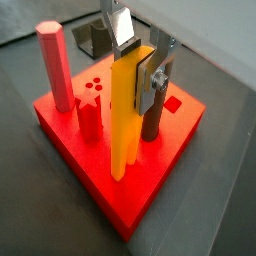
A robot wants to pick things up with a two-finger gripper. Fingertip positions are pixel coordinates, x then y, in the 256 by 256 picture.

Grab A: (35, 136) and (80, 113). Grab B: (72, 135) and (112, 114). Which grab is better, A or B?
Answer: B

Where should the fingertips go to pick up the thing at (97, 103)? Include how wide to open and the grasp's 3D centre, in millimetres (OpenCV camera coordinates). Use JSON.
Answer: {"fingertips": [[69, 122], [108, 115]], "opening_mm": 58, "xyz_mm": [-53, -12, 236]}

